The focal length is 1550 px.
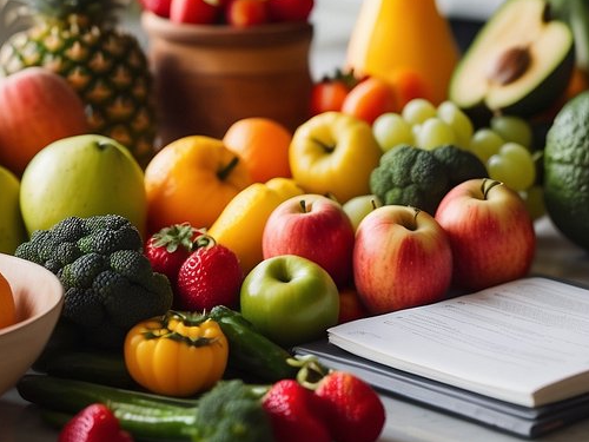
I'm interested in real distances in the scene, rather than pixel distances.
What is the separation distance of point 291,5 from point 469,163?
35cm

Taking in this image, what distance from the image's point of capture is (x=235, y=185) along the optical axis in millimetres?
1390

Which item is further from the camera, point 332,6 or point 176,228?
point 332,6

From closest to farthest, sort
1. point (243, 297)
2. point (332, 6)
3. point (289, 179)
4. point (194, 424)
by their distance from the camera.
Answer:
point (194, 424) → point (243, 297) → point (289, 179) → point (332, 6)

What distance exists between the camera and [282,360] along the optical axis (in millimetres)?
1117

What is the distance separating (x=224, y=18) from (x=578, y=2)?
0.44 metres

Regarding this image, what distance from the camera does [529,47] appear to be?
5.28 feet

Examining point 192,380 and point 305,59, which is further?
point 305,59

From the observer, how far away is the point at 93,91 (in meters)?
1.54

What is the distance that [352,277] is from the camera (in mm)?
1268

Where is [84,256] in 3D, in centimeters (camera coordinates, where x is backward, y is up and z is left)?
(-115, -3, 16)

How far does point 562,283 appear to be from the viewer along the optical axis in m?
1.30

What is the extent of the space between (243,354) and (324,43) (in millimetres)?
1327

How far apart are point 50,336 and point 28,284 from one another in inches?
1.9

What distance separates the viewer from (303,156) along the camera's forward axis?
1439mm

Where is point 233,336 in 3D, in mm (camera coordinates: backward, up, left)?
(-1128, -83, 44)

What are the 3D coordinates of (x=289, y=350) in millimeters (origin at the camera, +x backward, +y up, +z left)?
(-1196, -99, 4)

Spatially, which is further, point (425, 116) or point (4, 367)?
point (425, 116)

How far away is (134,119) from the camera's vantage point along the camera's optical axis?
157cm

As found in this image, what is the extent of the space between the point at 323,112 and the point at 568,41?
26cm

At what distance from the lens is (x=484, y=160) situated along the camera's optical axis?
1.46 meters

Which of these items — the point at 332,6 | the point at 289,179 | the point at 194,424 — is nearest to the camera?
the point at 194,424

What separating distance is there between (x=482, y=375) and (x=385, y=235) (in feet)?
0.60
